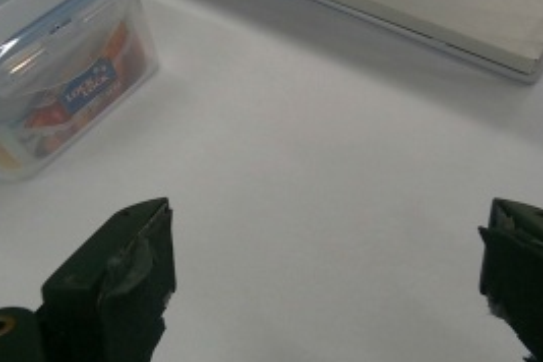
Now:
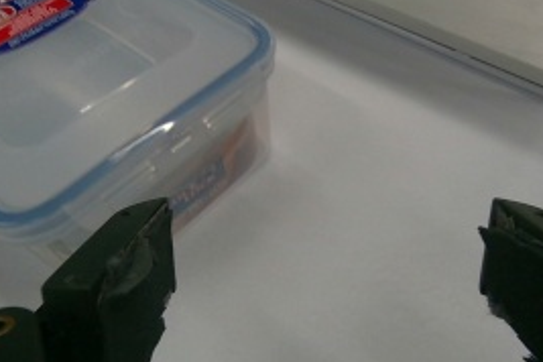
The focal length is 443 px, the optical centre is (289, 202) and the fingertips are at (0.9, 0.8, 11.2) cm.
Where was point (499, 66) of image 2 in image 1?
[470, 50]
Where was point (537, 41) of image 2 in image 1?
[509, 27]
